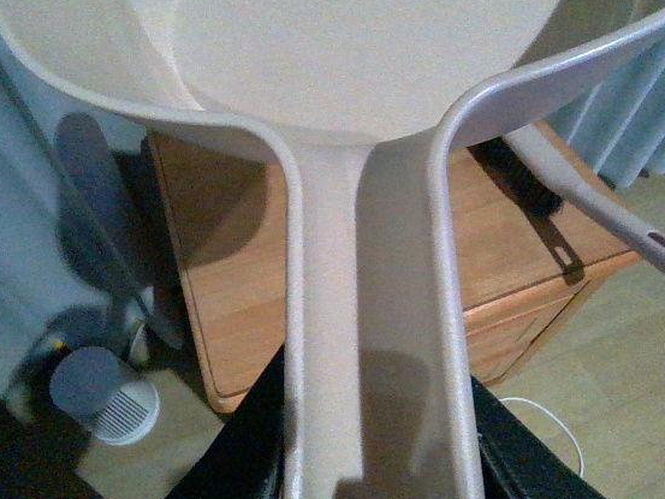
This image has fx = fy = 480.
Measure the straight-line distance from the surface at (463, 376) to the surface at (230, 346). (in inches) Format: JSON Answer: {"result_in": 15.3}
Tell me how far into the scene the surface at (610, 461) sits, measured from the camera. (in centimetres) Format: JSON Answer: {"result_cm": 83.7}
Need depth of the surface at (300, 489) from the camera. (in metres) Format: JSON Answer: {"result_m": 0.070}
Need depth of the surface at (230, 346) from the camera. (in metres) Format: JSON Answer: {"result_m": 0.436}
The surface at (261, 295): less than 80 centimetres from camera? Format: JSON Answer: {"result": true}
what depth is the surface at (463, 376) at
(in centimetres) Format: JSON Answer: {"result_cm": 7.2}
